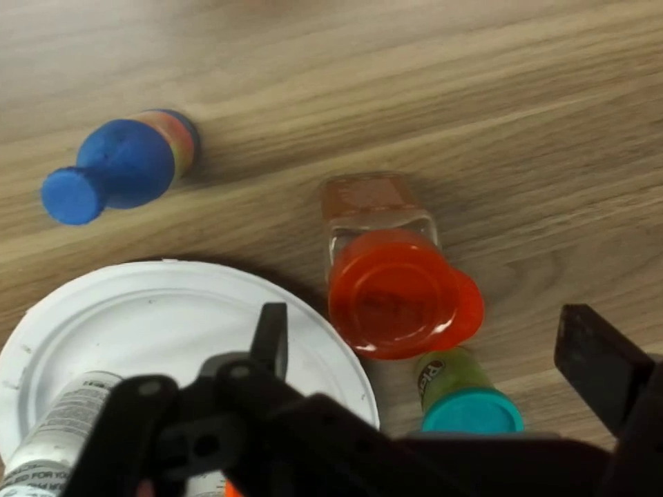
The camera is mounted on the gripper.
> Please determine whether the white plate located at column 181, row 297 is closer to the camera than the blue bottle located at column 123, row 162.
no
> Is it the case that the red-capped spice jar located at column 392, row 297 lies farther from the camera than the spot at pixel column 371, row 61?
no
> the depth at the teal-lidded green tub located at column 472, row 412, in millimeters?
That's 257 millimeters.
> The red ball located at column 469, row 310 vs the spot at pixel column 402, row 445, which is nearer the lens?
Should be the spot at pixel column 402, row 445.
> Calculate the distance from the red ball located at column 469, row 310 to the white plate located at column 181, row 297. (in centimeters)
approx 15 centimeters
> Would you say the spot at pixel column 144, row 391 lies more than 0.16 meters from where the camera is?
no
